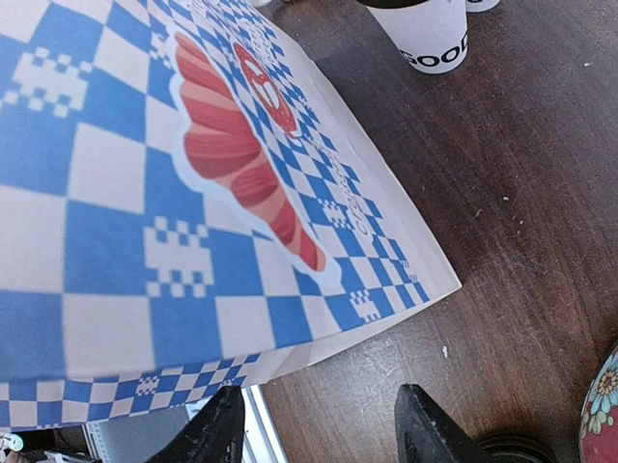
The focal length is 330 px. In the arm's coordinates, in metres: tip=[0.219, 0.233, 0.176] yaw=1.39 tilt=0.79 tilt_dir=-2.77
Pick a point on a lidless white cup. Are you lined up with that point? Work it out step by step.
Lidless white cup: pixel (428, 31)
Spot straight below the gripper: (420, 342)
Gap right in the image ~ 0.048 m
Gap up in the image ~ 0.218 m
Image right, in the arm's axes = (cos(yaw), sin(yaw)) = (cos(1.39), sin(1.39)) = (0.180, 0.984)
Image up, in the arm's axes = (-sin(yaw), cos(yaw)) = (-0.984, 0.180)
Move = gap right * image right + gap up * image up = 0.048 * (0.180, 0.984) + 0.218 * (-0.984, 0.180) = (-0.206, 0.086) m
Goal = tip + move = (0.219, 0.233) + (-0.206, 0.086) = (0.013, 0.319) m
Distance to move = sqrt((-0.206)**2 + 0.086**2) = 0.223 m
Lined up (within 0.02 m)? 0.223 >= 0.02, so no
